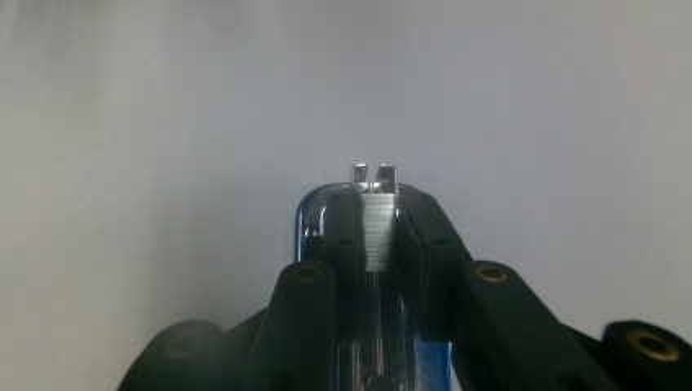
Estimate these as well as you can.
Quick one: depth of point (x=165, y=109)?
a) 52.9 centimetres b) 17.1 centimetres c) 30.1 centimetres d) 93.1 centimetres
b
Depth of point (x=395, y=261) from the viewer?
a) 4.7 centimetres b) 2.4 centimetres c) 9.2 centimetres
c
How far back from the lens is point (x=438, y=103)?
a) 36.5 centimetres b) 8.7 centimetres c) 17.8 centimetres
c
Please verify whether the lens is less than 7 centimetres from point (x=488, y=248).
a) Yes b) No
b
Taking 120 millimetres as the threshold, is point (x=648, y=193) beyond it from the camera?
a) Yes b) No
a
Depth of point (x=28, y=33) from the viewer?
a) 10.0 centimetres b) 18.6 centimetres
b
